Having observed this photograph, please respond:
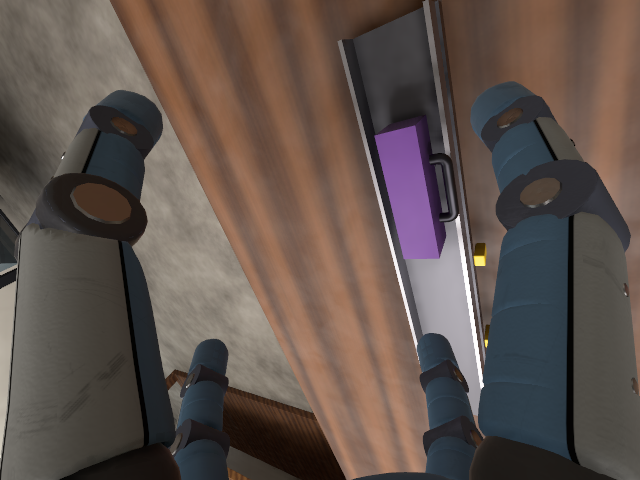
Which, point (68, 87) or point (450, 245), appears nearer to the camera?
point (450, 245)

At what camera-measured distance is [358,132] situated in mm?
209

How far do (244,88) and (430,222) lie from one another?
170 millimetres

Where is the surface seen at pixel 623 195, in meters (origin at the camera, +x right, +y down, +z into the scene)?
(0.159, -0.023, 0.161)

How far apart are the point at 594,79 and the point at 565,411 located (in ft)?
0.571

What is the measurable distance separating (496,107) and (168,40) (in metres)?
0.258

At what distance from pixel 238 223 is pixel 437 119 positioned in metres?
0.213

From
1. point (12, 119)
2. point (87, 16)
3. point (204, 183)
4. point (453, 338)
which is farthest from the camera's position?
point (12, 119)

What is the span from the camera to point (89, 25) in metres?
1.238

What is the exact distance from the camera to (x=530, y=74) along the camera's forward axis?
15.4 centimetres

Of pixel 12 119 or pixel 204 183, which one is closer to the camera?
pixel 204 183

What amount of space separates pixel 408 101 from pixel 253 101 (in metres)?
0.120

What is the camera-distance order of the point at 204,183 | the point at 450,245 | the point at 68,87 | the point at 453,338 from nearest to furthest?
1. the point at 450,245
2. the point at 453,338
3. the point at 204,183
4. the point at 68,87

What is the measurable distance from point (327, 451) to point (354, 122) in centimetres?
251.2

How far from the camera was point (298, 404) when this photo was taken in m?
2.112

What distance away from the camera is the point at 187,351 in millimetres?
2573

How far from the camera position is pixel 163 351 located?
2.857 metres

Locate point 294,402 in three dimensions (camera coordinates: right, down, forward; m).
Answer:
(-0.177, 1.128, 2.125)

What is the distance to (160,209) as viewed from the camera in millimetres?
1677

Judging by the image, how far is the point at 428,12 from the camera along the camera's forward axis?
139 mm

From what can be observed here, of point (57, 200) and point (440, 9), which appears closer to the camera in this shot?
point (57, 200)

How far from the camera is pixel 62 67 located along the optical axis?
1450 mm

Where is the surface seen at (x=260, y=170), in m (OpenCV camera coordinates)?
(-0.052, -0.060, 0.266)
